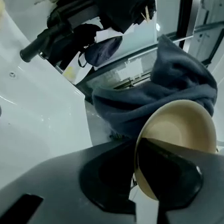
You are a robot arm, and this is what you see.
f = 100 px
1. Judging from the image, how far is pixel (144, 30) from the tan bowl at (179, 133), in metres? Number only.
1.664
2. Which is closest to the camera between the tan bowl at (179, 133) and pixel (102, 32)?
tan bowl at (179, 133)
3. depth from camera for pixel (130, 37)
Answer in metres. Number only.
1.235
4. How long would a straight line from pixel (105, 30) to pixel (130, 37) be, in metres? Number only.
0.908
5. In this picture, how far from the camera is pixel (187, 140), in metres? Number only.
0.124
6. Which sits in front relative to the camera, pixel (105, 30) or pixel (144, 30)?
pixel (105, 30)
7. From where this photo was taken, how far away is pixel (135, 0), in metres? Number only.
0.360
